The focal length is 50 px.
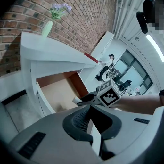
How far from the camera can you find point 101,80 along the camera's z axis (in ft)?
8.97

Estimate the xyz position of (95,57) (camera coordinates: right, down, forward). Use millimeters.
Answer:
(477, -905, 1597)

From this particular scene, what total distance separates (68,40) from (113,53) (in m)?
2.76

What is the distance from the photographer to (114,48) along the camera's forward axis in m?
2.08

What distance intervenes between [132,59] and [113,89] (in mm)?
4049

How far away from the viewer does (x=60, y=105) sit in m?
0.29

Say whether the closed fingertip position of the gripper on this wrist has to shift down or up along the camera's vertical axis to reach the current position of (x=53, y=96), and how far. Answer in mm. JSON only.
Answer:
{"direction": "down", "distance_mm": 36}

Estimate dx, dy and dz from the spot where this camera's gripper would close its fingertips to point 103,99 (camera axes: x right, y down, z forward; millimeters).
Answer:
(28, -7, 3)

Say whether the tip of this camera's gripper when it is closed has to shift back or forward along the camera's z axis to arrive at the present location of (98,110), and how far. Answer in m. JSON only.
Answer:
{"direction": "back", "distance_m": 0.032}

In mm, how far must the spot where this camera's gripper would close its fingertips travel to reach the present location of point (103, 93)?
35

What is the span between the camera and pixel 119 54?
208.0 cm

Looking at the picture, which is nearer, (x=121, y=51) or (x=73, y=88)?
(x=73, y=88)

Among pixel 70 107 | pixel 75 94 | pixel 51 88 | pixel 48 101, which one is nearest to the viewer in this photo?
pixel 48 101

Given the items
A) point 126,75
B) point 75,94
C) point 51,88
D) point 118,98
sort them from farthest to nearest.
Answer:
point 126,75 > point 75,94 > point 51,88 > point 118,98

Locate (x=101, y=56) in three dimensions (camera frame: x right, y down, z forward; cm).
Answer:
(105.6, -138.9, 229.1)

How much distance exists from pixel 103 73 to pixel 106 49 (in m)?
1.34

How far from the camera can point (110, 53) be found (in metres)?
2.25

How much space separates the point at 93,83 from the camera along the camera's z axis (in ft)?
7.13

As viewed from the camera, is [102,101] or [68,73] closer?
[102,101]

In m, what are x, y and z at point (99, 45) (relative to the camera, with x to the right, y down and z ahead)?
(0.587, -1.330, 1.380)

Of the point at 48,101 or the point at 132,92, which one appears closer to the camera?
the point at 48,101

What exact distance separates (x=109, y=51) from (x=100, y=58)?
0.80m

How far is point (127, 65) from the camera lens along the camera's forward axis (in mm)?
2254

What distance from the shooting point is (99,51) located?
146.8 centimetres

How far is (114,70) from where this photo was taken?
2716mm

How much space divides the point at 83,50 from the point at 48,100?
1432 mm

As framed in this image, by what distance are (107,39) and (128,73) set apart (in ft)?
8.93
